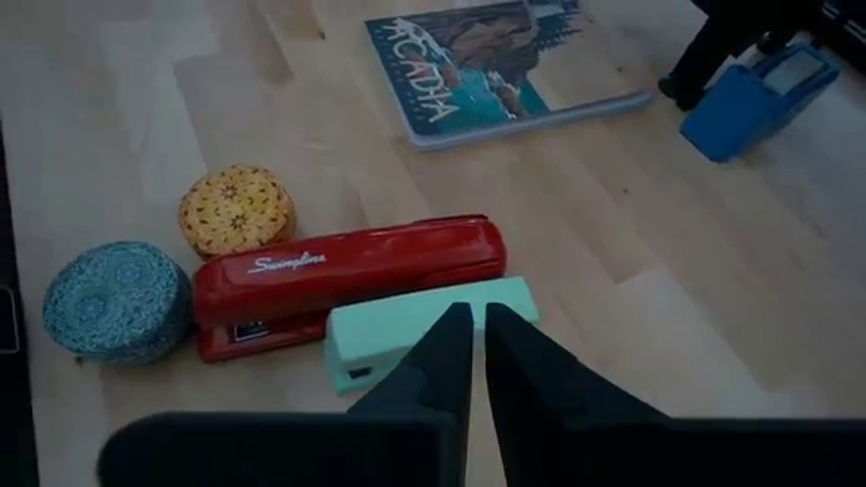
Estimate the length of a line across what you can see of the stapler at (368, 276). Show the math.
Real size ≈ 16.9 cm
Endpoints: (193, 314), (504, 247)
Size in the image = √((504 − 193)² + (314 − 247)²) = 318 px
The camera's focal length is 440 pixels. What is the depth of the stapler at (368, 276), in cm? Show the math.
Distance = focal length × real size ÷ size in the image = 440 × 16.9 ÷ 318 = 23.4 cm
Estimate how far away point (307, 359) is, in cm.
25.5
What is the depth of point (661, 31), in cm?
44.7
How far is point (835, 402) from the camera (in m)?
0.278
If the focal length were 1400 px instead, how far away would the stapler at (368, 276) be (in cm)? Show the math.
Distance = focal length × real size ÷ size in the image = 1400 × 16.9 ÷ 318 = 74.4 cm
